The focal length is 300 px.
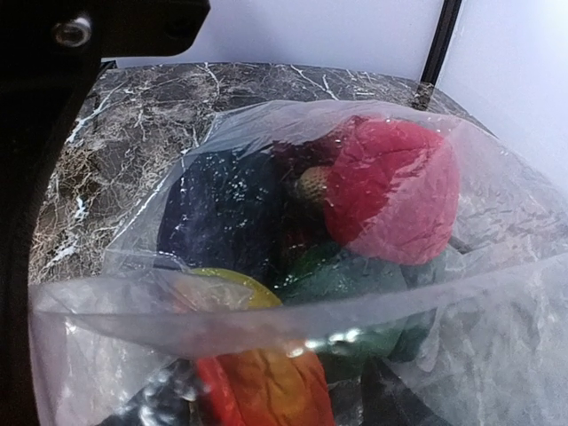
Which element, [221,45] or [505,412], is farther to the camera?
[221,45]

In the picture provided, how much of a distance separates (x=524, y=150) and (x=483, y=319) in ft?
1.368

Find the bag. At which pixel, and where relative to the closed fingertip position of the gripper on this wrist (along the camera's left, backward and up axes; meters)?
[497, 231], offset (-0.216, -0.149, 0.035)

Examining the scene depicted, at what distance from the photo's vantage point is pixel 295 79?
18.64 inches

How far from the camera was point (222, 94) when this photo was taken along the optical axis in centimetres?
39.8

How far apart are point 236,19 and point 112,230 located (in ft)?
1.561

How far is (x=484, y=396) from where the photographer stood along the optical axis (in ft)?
0.467

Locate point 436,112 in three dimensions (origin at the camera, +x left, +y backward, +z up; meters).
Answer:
(-0.286, -0.471, 0.181)

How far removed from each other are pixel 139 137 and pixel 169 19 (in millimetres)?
282

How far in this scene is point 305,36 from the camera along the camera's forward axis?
53.8 cm

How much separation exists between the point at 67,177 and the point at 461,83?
0.734 metres

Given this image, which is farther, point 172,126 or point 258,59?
point 258,59

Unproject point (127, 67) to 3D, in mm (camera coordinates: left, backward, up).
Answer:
(272, -469, 267)

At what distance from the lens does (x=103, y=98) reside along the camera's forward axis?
1.225ft

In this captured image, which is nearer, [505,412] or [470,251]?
[505,412]

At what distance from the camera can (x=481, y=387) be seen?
147mm

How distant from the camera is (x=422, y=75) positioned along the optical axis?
642mm

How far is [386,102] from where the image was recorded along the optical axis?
455 mm
